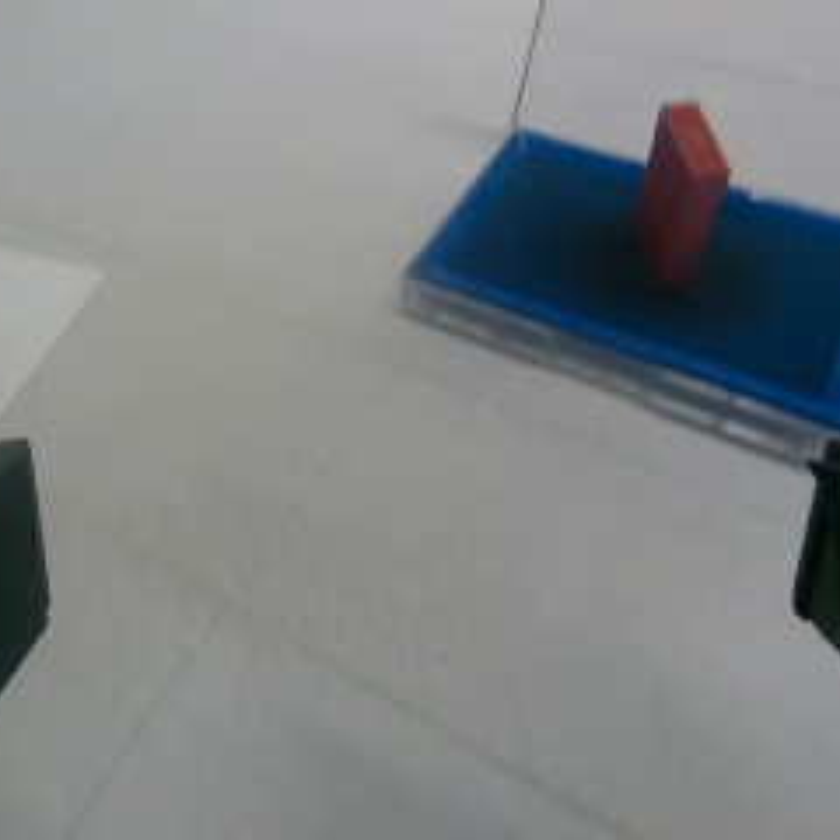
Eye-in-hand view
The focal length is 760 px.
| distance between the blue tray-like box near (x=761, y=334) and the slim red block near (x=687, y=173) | 52 millimeters |
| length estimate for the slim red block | 48 millimeters |
